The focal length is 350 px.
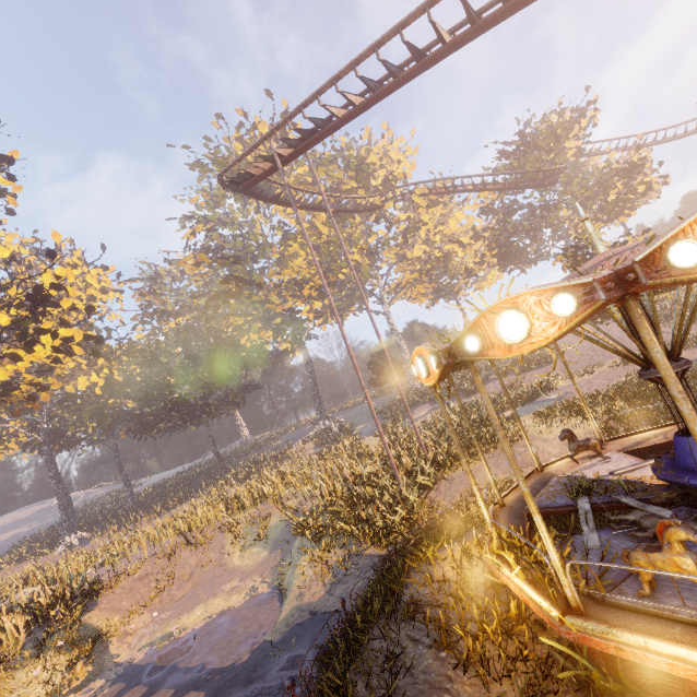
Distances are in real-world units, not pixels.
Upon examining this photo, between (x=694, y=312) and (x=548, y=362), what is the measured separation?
23349 millimetres

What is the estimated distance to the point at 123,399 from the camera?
43.5 m

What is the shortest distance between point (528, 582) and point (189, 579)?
16083 millimetres

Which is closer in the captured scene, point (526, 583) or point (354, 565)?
point (526, 583)

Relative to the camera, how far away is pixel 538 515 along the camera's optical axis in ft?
14.6

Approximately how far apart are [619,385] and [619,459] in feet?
27.0

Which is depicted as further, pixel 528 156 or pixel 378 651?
pixel 528 156

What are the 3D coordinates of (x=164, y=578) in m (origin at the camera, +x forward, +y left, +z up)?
(15.43, 8.12, -10.13)

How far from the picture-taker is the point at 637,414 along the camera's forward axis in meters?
11.9

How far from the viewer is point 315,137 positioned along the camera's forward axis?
48.9ft

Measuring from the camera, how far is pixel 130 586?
14.9 metres

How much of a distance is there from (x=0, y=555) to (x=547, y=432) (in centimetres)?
6660

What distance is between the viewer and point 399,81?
12079 millimetres

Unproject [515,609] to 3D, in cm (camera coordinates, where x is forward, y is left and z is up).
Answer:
(562, -268, -418)

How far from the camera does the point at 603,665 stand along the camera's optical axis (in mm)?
4381

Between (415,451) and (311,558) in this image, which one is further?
(415,451)

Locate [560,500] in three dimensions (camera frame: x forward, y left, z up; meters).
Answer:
(7.42, -4.51, -3.23)

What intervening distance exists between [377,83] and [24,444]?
55062 mm

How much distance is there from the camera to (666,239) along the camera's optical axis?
2948 mm

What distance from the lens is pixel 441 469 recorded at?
13120 mm

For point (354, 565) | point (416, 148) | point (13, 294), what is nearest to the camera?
point (354, 565)

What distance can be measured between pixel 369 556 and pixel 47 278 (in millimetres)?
23522

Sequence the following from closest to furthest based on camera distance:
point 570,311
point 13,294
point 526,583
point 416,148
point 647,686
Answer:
1. point 570,311
2. point 647,686
3. point 526,583
4. point 13,294
5. point 416,148
